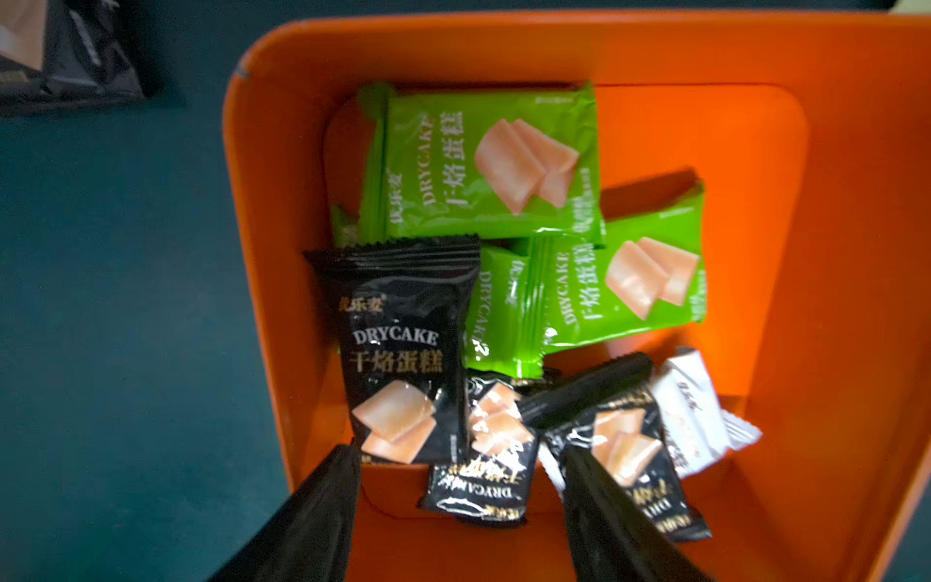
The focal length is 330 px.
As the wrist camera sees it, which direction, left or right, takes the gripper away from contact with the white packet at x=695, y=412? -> left
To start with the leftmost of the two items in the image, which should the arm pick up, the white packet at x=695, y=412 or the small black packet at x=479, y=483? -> the small black packet
